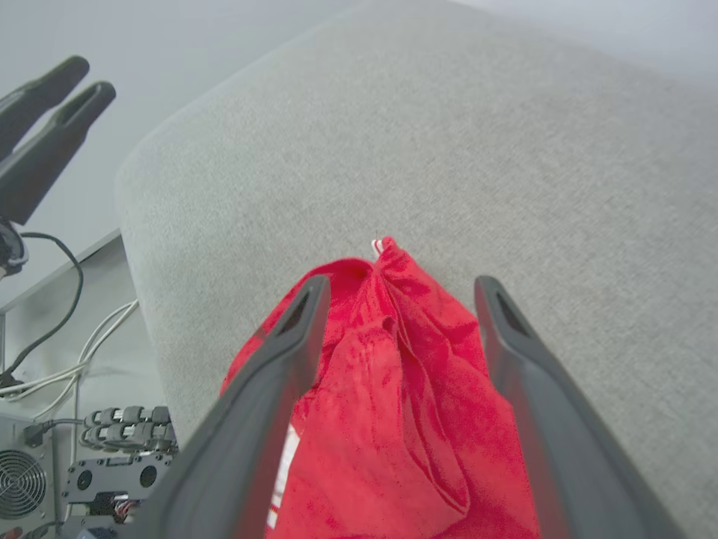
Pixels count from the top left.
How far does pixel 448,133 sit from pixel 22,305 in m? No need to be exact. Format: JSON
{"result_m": 1.23}
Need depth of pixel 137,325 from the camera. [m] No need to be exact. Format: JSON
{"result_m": 0.87}
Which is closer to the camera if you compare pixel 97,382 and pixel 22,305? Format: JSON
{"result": "pixel 97,382"}
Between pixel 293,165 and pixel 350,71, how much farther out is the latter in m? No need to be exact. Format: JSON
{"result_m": 0.07}
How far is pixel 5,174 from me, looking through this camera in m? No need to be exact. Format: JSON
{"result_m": 0.18}
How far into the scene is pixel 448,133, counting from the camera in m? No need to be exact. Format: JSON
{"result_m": 0.31}
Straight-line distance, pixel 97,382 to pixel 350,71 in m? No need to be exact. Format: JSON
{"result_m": 0.82}
